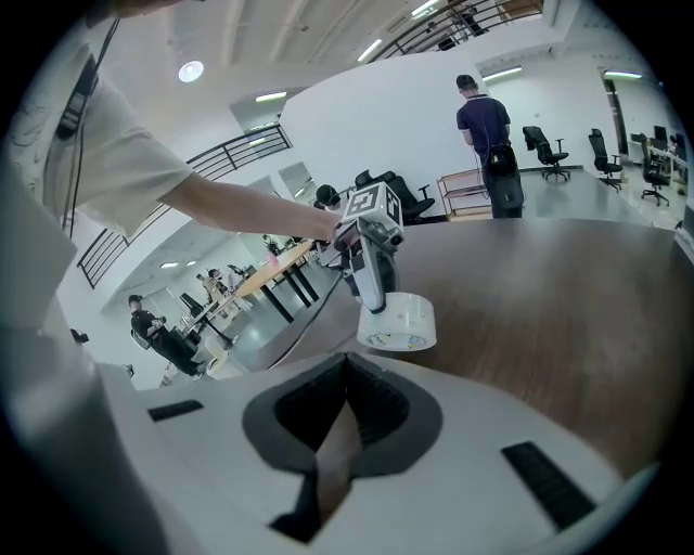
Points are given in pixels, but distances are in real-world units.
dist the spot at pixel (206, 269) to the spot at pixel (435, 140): 6.16m
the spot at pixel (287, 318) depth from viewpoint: 2.01m
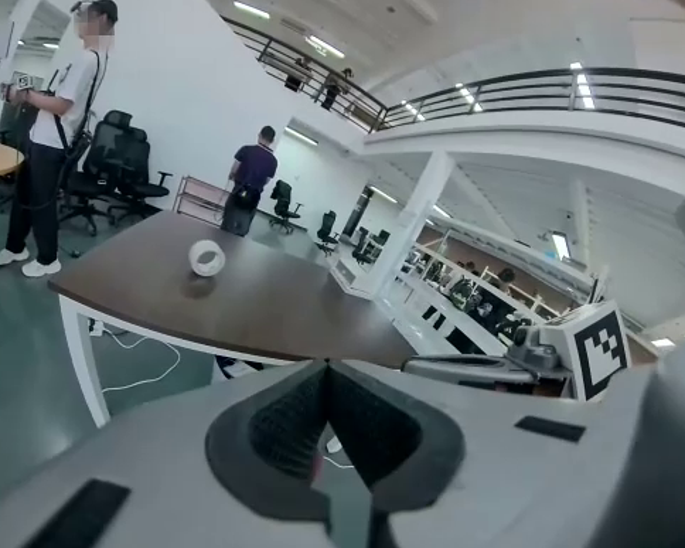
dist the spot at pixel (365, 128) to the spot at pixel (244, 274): 5.44m
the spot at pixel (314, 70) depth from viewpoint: 3.75m
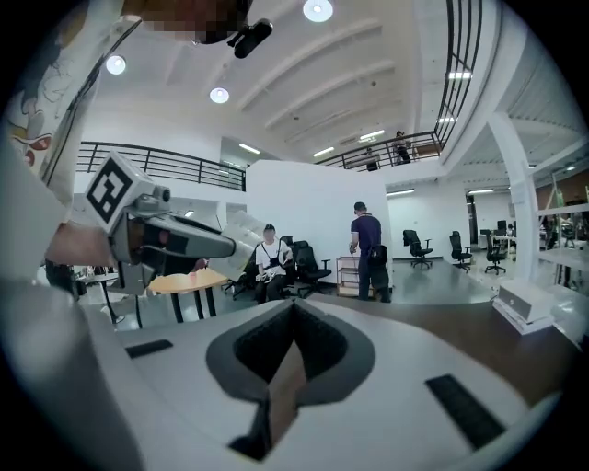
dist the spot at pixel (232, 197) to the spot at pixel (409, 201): 6.22m
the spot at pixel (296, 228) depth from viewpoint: 3.52m
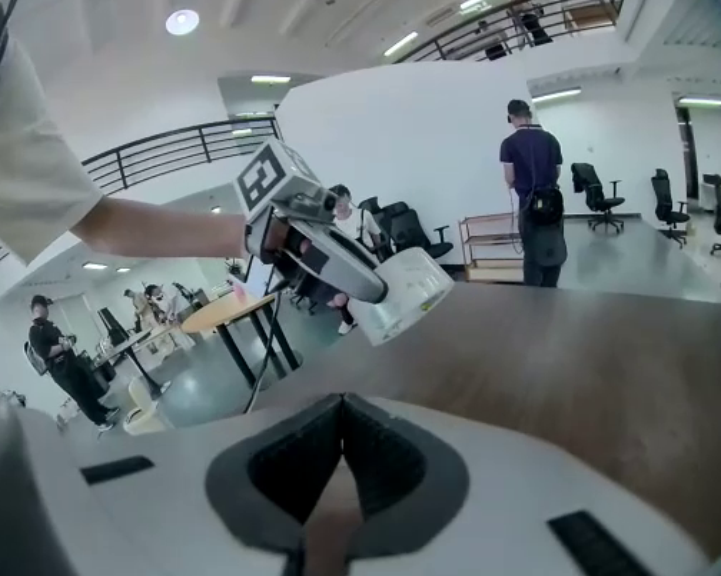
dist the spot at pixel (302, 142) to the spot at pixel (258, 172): 4.60m
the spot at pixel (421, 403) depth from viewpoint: 0.35m
